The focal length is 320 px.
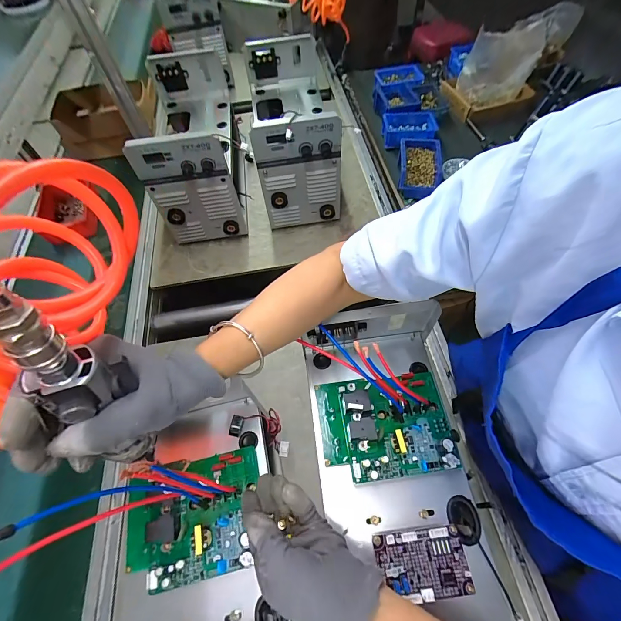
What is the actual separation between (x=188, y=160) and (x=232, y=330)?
49.1cm

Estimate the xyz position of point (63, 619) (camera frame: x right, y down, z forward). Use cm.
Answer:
(-36.9, 46.3, 48.2)

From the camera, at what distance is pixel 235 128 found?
2.987ft

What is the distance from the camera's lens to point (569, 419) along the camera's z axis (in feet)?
0.706

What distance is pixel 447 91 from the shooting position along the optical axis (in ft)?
3.363

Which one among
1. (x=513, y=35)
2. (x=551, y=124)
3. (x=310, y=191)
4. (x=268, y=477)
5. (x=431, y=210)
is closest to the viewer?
(x=551, y=124)

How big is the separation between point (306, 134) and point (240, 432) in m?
0.552

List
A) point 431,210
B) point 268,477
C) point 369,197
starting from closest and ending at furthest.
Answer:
point 431,210 < point 268,477 < point 369,197

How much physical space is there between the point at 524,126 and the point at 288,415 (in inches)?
40.12

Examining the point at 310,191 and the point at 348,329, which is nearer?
the point at 348,329

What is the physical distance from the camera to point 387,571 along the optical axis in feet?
1.100

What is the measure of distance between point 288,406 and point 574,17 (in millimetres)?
1540

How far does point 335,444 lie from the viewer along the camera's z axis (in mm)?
416

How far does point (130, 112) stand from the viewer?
2.940 feet

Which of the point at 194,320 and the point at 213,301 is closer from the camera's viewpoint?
the point at 194,320

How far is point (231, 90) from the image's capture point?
1.313 m

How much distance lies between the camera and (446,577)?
0.333 m

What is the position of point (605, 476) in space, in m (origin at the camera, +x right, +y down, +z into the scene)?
(0.187, 0.105, 0.204)

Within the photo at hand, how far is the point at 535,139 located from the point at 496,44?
1.118 meters

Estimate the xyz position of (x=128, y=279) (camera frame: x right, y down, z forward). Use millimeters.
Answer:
(-447, -77, 793)

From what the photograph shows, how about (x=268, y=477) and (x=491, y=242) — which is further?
(x=268, y=477)

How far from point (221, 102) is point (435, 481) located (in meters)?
1.011

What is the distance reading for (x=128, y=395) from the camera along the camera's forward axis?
22.2 centimetres
